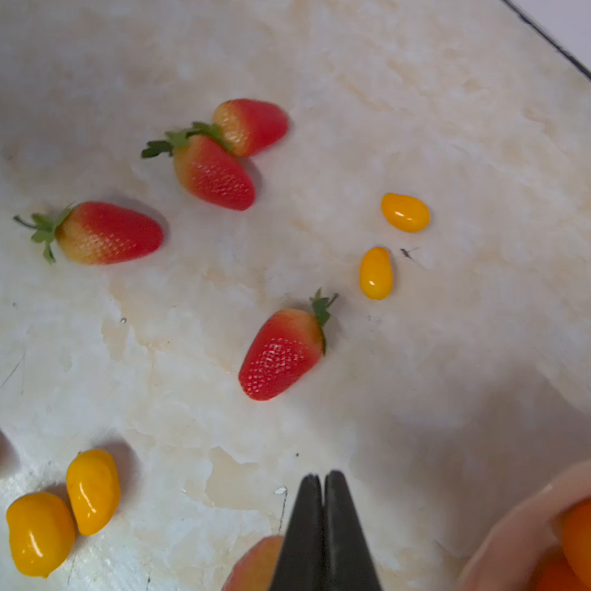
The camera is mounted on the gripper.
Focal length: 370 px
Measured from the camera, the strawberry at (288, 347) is 9 in away.
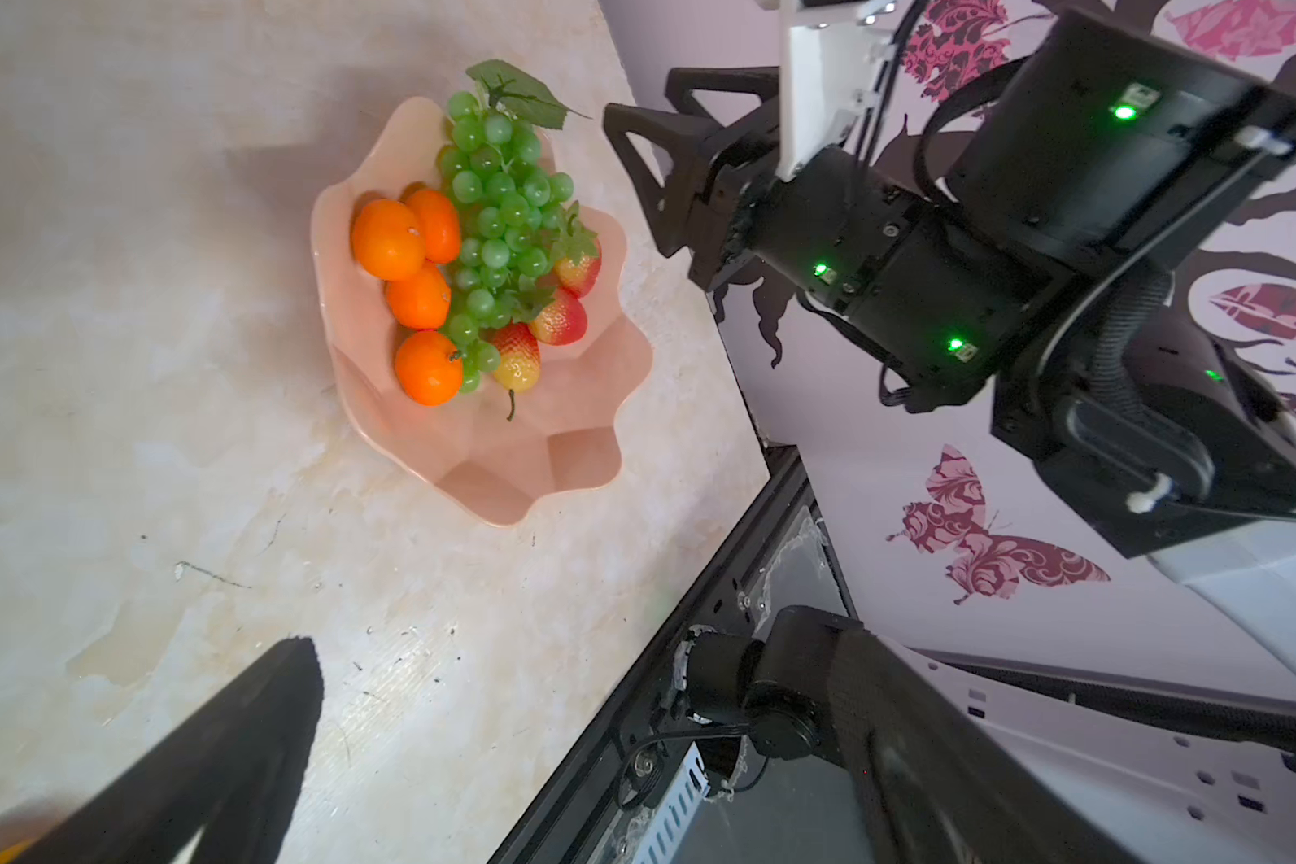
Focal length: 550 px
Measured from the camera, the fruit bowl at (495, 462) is 14 in away.
